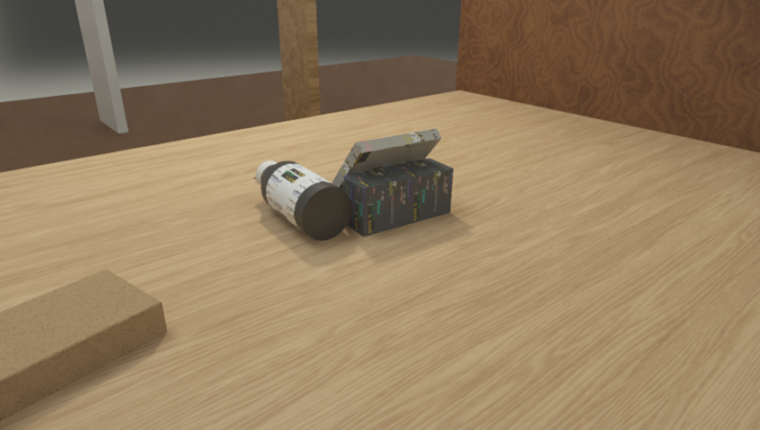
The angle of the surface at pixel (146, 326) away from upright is 0°.
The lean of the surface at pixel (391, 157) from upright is 41°.
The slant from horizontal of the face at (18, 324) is 0°.
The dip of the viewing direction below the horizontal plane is 24°.
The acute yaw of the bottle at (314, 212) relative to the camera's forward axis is 36°.
